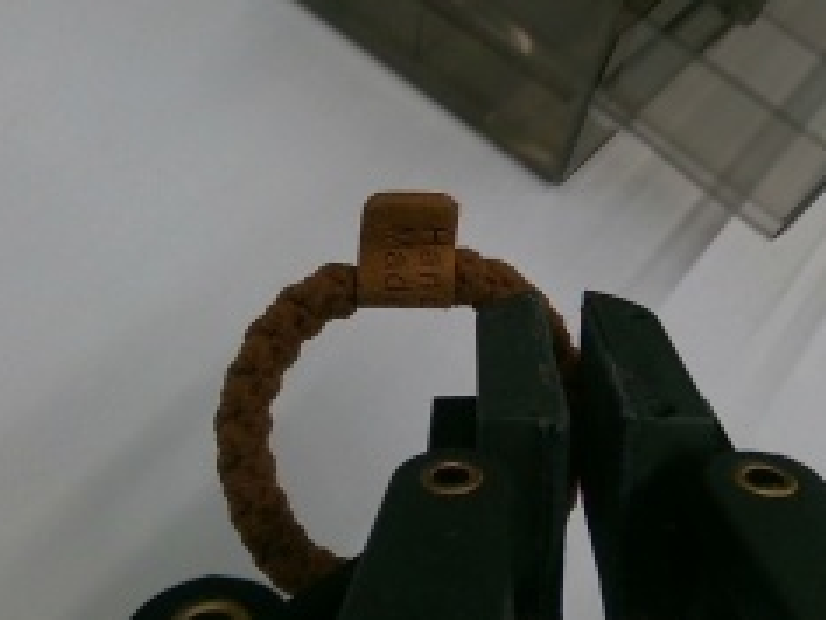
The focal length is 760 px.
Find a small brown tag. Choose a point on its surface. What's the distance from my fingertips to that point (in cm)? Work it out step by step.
Where the fingertips would meet: pixel (558, 359), depth ≈ 11.4 cm
Small brown tag: pixel (407, 225), depth ≈ 10.3 cm
Ahead = object depth − fingertip depth = 10.3 − 11.4 = -1.1 cm
Right of the fingertips ≈ -2.1 cm
Down from the fingertips ≈ -1.9 cm
Total distance = √(ahead² + right² + down²) = √((-1.1)² + (-2.1)² + (-1.9)²) = 3.0 cm
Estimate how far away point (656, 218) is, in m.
0.245
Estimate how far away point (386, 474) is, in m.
0.190
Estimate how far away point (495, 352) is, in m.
0.090
